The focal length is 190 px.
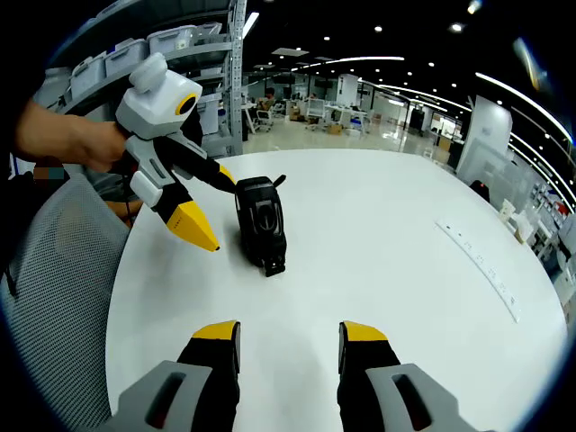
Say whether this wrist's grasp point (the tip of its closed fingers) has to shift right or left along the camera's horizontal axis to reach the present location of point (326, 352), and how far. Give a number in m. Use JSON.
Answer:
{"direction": "right", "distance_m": 0.029}

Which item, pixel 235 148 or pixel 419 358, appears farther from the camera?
pixel 235 148

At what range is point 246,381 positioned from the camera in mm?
123

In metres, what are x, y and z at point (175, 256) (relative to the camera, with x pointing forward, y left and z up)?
(0.226, 0.157, -0.035)

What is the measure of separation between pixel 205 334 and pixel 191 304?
11.7cm

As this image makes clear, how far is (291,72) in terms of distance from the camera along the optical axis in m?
4.338

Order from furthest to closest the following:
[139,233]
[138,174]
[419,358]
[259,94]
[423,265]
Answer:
1. [259,94]
2. [139,233]
3. [423,265]
4. [419,358]
5. [138,174]

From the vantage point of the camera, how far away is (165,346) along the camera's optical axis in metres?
0.133

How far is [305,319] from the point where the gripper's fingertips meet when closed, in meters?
0.057

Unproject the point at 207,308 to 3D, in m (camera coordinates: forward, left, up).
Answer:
(0.175, 0.088, -0.082)

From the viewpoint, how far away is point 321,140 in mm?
3418

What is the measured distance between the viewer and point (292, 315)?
17.7 cm

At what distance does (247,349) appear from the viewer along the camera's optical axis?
0.481ft

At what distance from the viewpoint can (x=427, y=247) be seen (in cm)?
25.9

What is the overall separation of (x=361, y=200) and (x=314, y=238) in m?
0.157

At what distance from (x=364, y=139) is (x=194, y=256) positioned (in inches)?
178.17

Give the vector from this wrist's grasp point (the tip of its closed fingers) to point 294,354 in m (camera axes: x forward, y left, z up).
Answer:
(0.021, 0.000, -0.050)

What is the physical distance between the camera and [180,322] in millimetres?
157

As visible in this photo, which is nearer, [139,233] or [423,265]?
[423,265]

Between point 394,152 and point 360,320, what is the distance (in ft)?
2.694

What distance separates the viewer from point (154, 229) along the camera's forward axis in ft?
0.864

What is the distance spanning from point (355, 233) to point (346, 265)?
0.220 feet

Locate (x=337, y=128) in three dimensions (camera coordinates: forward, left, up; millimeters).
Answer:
(3926, -1109, 2406)

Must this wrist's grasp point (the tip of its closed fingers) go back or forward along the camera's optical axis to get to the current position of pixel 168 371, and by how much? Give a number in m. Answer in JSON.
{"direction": "back", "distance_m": 0.079}

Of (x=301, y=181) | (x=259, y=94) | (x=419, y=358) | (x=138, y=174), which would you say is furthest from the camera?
(x=259, y=94)

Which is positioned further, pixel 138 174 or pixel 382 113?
pixel 382 113

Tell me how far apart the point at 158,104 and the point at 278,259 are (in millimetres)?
202
